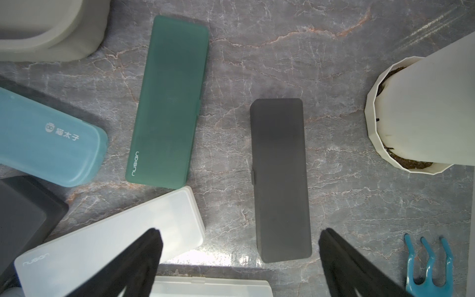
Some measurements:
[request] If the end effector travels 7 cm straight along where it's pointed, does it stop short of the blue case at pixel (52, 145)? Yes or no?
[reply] yes
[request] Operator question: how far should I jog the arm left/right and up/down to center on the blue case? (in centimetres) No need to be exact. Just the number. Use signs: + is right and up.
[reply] -22, 0
